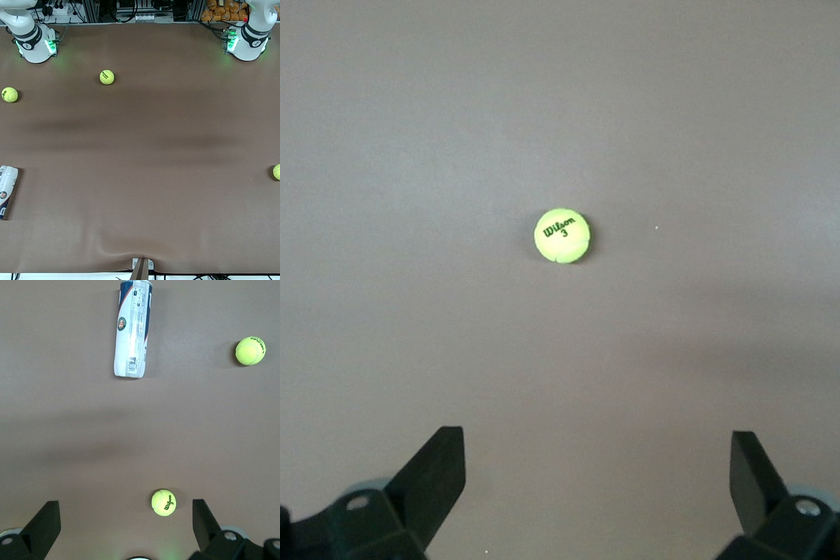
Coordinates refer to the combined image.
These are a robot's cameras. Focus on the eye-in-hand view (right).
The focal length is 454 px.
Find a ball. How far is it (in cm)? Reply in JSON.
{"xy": [560, 236], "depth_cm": 54.7}
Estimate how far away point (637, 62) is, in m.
0.585
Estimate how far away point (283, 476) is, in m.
0.644
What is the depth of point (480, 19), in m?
0.577
